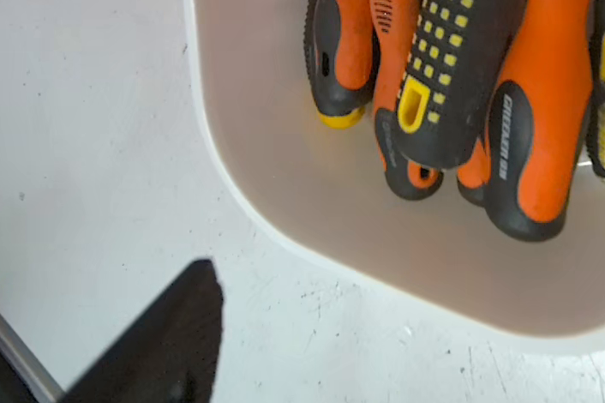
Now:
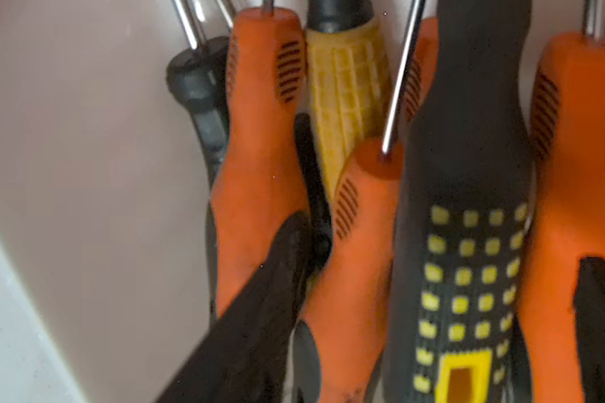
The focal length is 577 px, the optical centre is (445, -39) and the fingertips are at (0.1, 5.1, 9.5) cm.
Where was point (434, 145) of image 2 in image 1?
out of view
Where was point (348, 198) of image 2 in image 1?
[387, 4]
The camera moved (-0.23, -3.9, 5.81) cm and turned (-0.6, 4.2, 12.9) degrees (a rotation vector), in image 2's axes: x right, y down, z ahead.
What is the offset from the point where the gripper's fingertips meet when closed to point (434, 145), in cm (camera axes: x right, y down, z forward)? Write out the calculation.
Match in image 1: out of view, so can't triangulate
Estimated depth: about 11.3 cm
Right of the camera: about -0.2 cm
Down from the camera: about 3.4 cm
Offset = (right, down, depth) - fingertips = (-0.2, 3.4, 11.3) - (0.1, 5.1, 9.5) = (-0.3, -1.7, 1.8) cm
Is that point where the fingertips would close? no
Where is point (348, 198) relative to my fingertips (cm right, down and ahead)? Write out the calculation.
Match in image 1: (387, 4)
Lens distortion: small
Without the rotation = (387, 4) rotated by (0.6, -4.2, -12.9) degrees = (355, 15)
Disparity in y = 15 - 198 = -183 px
Pixels from centre = 15 - (-39) = 54 px
Depth = (focal length * move down - pixels from centre * move ahead) / disparity = (577 * (-3.9) - 54 * 5.81) / (-183) = (-2250.3 - 313.74) / (-183) = -2564.04 / (-183) = 14.0 cm
Right of the camera: about -2.4 cm
Down from the camera: about 5.4 cm
Offset = (right, down, depth) - fingertips = (-2.4, 5.4, 14.0) - (0.1, 5.1, 9.5) = (-2.5, 0.3, 4.5) cm
Is that point where the fingertips would close? no
